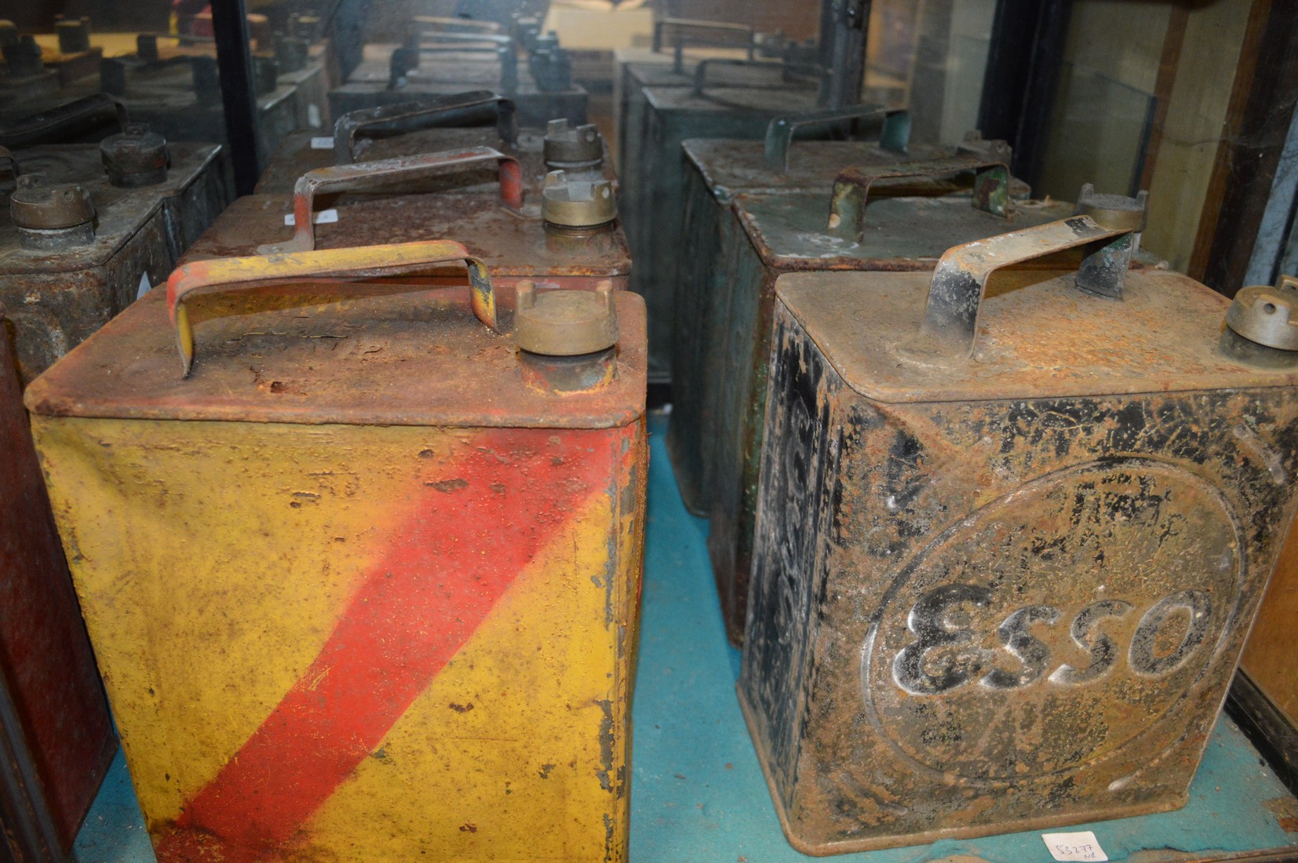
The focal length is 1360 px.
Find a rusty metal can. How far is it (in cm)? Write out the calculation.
Location: (749, 313)
Opposite edges: (683, 484), (960, 154)
Span in pixels = sqrt((960 - 683)^2 + (484 - 154)^2) = 431 px
Real span: about 27.8 cm
Distance = focal length * real span / span in pixels = 1360 * 27.8 / 431 = 87.7 cm
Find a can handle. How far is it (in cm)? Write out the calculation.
Location: (319, 269)
Opposite edges: (166, 289), (483, 263)
Span in pixels = sqrt((483 - 166)^2 + (289 - 263)^2) = 318 px
Real span: about 13.9 cm
Distance = focal length * real span / span in pixels = 1360 * 13.9 / 318 = 59.4 cm
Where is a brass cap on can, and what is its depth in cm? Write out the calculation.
Location: (565, 321)
Opposite edges: (514, 319), (617, 321)
Span in pixels = sqrt((617 - 514)^2 + (321 - 319)^2) = 103 px
Real span: about 4.4 cm
Distance = focal length * real span / span in pixels = 1360 * 4.4 / 103 = 58.1 cm
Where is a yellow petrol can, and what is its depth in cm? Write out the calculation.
Location: (359, 558)
Opposite edges: (228, 262), (498, 859)
Span in pixels = sqrt((498 - 228)^2 + (859 - 262)^2) = 655 px
Real span: about 29.7 cm
Distance = focal length * real span / span in pixels = 1360 * 29.7 / 655 = 61.7 cm
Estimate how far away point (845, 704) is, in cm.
69.6
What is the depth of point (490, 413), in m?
0.57
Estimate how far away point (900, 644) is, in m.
0.68
